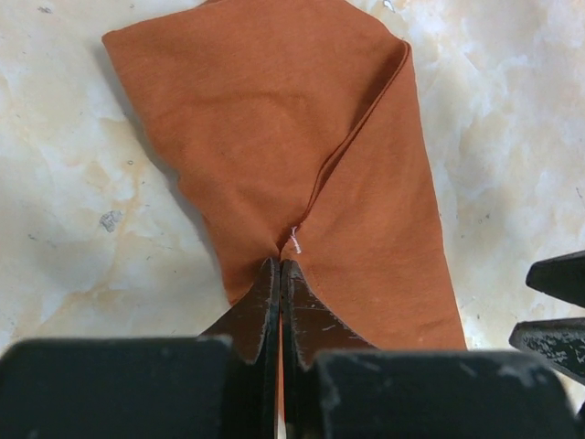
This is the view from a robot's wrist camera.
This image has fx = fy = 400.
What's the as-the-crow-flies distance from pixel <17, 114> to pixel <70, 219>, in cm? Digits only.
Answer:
3.6
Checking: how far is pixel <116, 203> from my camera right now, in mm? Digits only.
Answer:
132
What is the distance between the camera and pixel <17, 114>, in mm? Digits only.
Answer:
119
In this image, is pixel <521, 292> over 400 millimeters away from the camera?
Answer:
Nope
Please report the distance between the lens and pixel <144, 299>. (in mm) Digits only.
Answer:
139
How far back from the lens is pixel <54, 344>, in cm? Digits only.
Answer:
3.4
